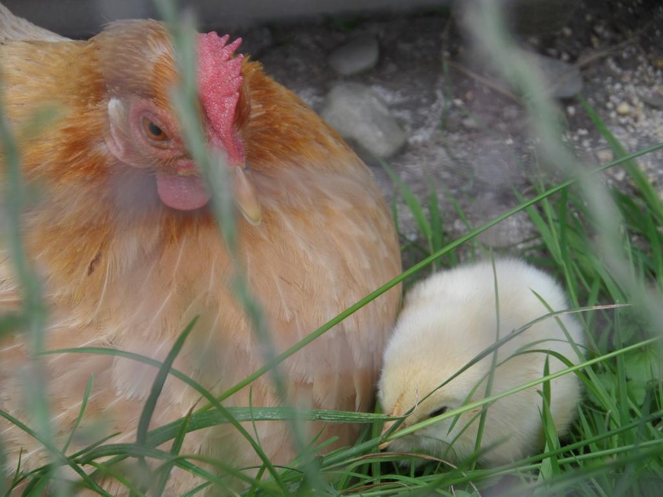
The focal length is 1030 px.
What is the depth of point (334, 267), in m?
0.315
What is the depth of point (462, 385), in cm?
32.2
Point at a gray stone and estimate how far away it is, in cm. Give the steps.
Position in the image: (362, 118)
Edges: (329, 91), (398, 148)
Size in pixels = √((398 − 329)² + (148 − 91)²) = 89 px
Actual size ≈ 3.9 cm
Distance = focal length × actual size ÷ size in pixels = 1030 × 3.9 ÷ 89 = 45.1 cm
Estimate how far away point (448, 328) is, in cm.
33.6
